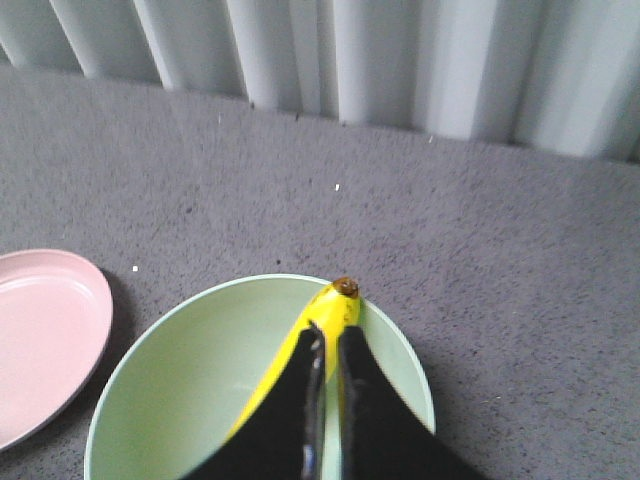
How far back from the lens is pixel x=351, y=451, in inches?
The depth is 2.7 in.

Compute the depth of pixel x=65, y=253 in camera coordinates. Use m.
Looks like 0.457 m.

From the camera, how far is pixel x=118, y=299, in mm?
I'd say 452 mm.

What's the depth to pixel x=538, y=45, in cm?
Looks like 50.2 cm.

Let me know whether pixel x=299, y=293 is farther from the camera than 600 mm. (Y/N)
N

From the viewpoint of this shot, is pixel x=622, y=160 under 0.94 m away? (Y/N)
Y

